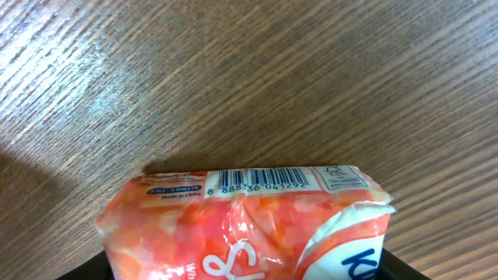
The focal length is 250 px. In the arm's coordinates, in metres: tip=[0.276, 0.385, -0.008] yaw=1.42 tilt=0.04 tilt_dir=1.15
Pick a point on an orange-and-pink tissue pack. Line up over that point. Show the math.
Orange-and-pink tissue pack: at (249, 225)
Spot straight below the gripper: (245, 227)
Gap right in the image ≈ 0.000 m
Gap up in the image ≈ 0.026 m
Image right, in the arm's axes = (cos(yaw), sin(yaw)) = (cos(1.42), sin(1.42)) = (0.150, 0.989)
Image up, in the arm's axes = (-sin(yaw), cos(yaw)) = (-0.989, 0.150)
Move = gap right × image right + gap up × image up = 0.000 × (0.150, 0.989) + 0.026 × (-0.989, 0.150) = (-0.026, 0.004) m
Target = tip + move = (0.276, 0.385) + (-0.026, 0.004) = (0.250, 0.389) m
Distance to move = √((-0.026)² + 0.004²) = 0.026 m
Lined up before moving (within 0.02 m)? 0.026 ≥ 0.02, so no
